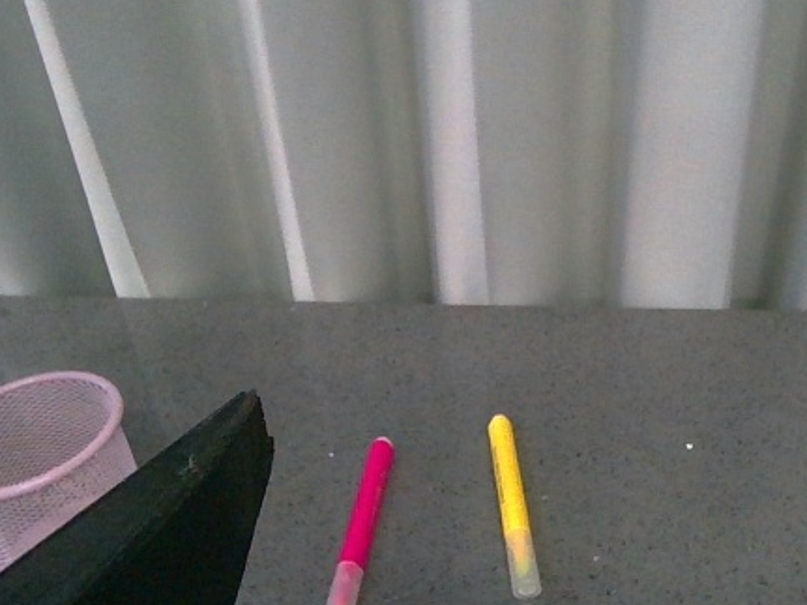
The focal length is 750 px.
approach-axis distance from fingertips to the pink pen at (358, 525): 21.8 cm
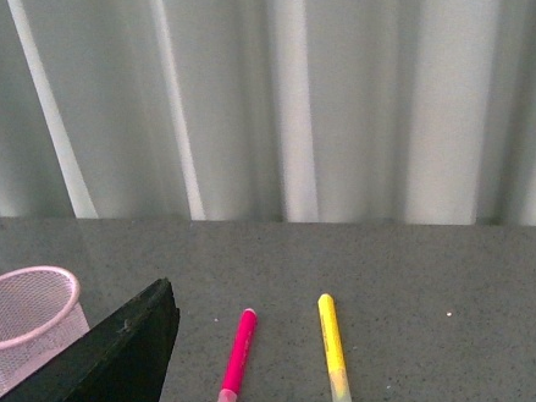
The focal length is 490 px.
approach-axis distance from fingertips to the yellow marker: 23.5 cm
